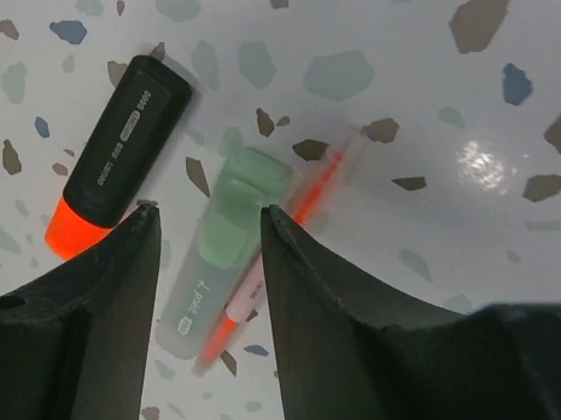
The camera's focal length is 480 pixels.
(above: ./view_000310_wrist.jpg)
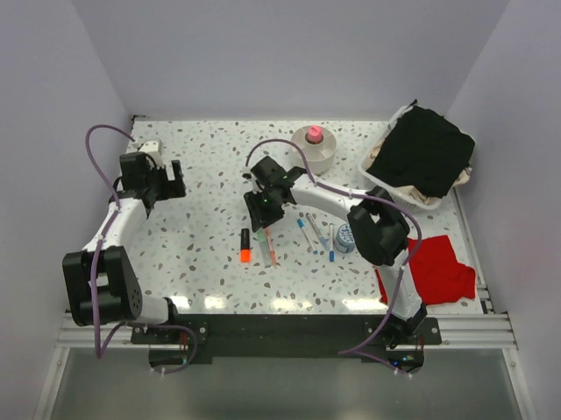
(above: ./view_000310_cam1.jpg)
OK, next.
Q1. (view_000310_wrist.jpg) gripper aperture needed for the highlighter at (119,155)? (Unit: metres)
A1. 0.026

